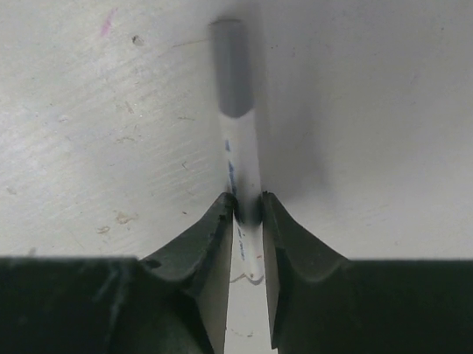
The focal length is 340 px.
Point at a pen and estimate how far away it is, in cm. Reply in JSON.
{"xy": [229, 35], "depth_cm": 11.2}
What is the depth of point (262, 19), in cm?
11.1
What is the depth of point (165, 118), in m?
0.129
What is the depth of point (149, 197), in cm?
14.9
